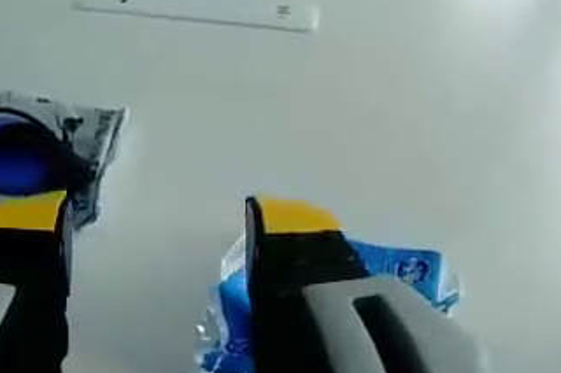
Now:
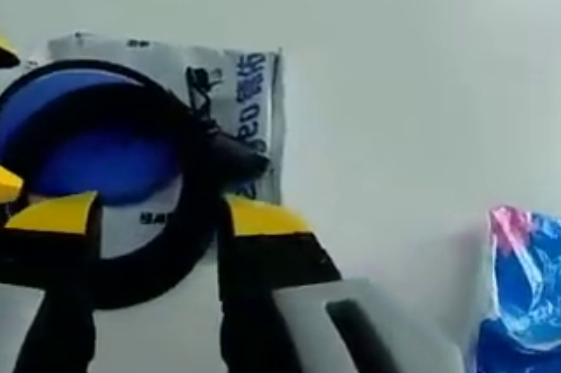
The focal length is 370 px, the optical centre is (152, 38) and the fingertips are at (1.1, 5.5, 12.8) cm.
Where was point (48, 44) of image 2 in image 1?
out of view
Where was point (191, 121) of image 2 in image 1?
[62, 150]
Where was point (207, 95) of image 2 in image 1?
[73, 134]
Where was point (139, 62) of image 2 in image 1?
[39, 112]
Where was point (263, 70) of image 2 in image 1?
[111, 121]
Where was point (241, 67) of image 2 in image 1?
[101, 118]
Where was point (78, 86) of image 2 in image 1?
out of view
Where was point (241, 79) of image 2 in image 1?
[99, 126]
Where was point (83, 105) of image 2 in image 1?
[0, 135]
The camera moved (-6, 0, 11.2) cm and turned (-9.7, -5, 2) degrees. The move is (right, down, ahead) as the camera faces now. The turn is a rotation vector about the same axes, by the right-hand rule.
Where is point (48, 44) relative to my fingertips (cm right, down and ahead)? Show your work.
Match in image 1: out of view, so can't triangulate
Depth ≈ 23.4 cm
Right of the camera ≈ -6.8 cm
Down from the camera ≈ 0.4 cm
From the fingertips = (right, down, depth) - fingertips = (-6.8, 0.4, 23.4) - (1.1, 5.5, 12.8) = (-7.9, -5.1, 10.6) cm
Between the fingers? no
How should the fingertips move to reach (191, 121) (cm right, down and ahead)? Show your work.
Match in image 1: (62, 150)
Lens distortion: too large to triangulate
Depth ≈ 15.3 cm
Right of the camera = (x - centre x) * depth / focal length = (191 - 152) * 15.3 / 370 = 1.6 cm
Down from the camera = (y - centre y) * depth / focal length = (121 - 38) * 15.3 / 370 = 3.4 cm
From the fingertips = (right, down, depth) - fingertips = (1.6, 3.4, 15.3) - (1.1, 5.5, 12.8) = (0.5, -2.1, 2.5) cm
Between the fingers? no
